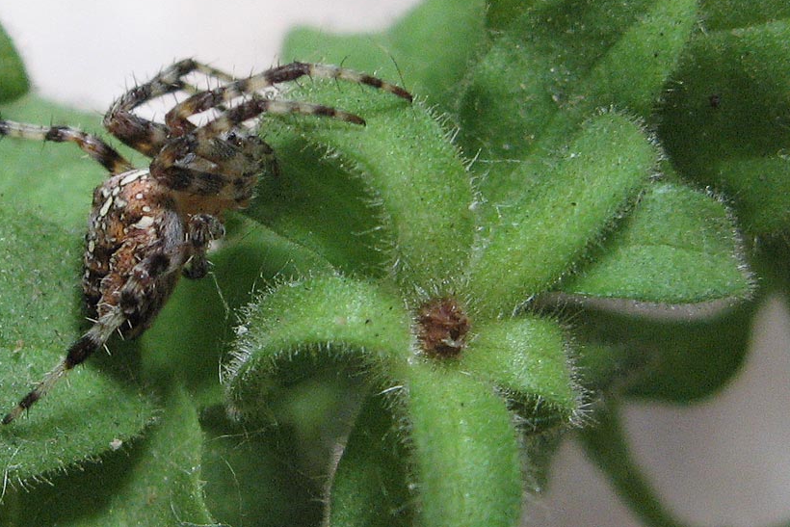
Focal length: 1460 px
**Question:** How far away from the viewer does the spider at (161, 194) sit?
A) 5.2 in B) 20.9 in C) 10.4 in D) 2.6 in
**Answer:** D

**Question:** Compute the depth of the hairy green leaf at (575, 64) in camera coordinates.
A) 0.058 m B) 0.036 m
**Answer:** A

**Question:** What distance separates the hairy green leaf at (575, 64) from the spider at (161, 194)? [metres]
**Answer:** 0.020 m

